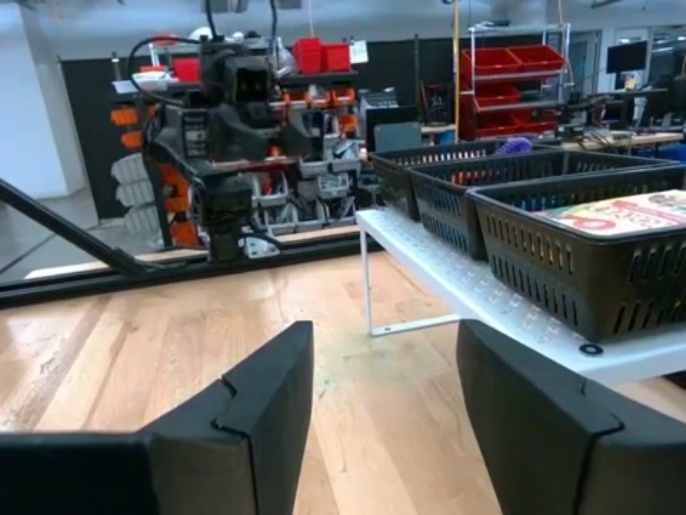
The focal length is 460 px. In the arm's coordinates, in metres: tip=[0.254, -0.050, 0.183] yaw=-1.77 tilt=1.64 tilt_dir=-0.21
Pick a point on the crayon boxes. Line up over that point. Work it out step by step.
Crayon boxes: pixel (652, 213)
Where the gripper would land: below the picture
Error right in the picture ≈ 0.140 m
Error up in the picture ≈ 0.120 m
Picture right, in the arm's axes = (cos(yaw), sin(yaw)) = (cos(-1.77), sin(-1.77)) = (-0.198, -0.980)
Picture up, in the arm's axes = (-sin(yaw), cos(yaw)) = (0.980, -0.198)
Move = error right * picture right + error up * picture up = 0.140 * (-0.198, -0.980) + 0.120 * (0.980, -0.198) = (0.090, -0.161) m
Target = tip + move = (0.254, -0.050) + (0.090, -0.161) = (0.344, -0.211) m
Distance to move = sqrt(0.090^2 + (-0.161)^2) = 0.184 m
Lined up to begin with (within 0.02 m)? 0.184 >= 0.02, so no
